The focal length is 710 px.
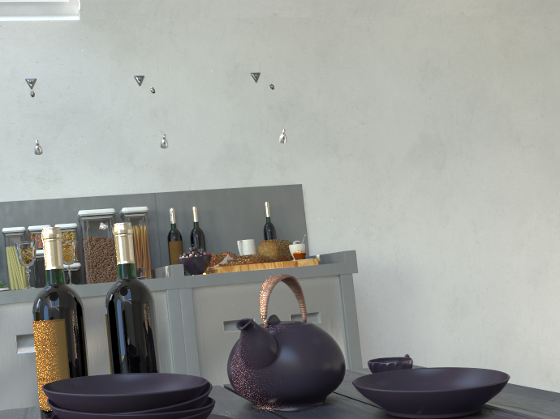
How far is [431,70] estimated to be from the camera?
4.04 meters

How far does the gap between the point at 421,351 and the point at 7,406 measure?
2.15 meters

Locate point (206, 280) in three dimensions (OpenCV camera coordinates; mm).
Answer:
(-307, 296, 2920)

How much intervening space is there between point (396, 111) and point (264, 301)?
2.87 metres

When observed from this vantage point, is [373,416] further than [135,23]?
No

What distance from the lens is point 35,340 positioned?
1.18 meters

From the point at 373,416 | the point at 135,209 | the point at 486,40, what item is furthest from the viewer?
the point at 486,40

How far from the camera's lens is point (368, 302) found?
3.76 metres

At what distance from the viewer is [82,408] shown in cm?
86

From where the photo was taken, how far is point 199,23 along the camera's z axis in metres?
3.65

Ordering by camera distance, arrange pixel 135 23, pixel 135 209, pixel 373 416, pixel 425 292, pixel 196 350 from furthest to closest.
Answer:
pixel 425 292
pixel 135 23
pixel 135 209
pixel 196 350
pixel 373 416

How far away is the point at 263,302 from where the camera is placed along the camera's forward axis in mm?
1225

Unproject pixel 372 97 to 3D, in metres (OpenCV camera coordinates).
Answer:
(0.49, -0.59, 3.90)

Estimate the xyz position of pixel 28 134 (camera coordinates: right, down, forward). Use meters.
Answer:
(-1.20, -0.36, 3.31)

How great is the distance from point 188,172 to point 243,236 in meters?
0.42

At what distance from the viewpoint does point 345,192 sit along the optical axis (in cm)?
379

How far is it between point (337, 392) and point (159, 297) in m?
1.65

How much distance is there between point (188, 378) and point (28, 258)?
1925mm

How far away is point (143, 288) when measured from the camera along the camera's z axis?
4.10 ft

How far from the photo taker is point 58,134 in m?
3.35

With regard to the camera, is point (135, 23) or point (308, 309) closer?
point (308, 309)

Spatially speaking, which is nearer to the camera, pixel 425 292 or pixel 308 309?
pixel 308 309

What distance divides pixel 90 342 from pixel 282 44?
6.22 ft
